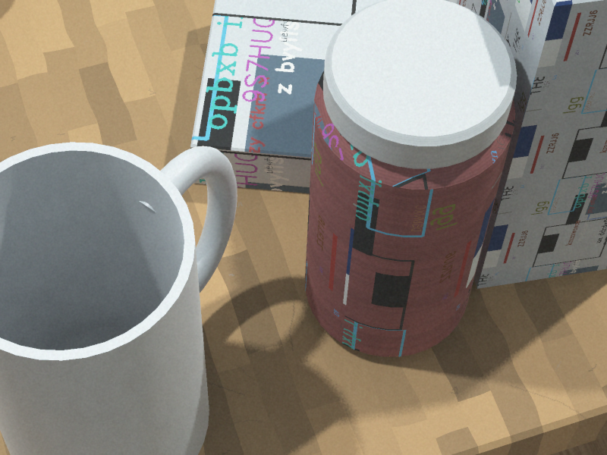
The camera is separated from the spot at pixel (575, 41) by 0.380m.
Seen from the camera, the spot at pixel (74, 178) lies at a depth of 0.401m.
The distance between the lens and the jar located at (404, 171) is 0.383m.
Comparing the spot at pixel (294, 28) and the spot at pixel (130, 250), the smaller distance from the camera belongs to the spot at pixel (130, 250).
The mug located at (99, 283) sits 0.455m from the camera.
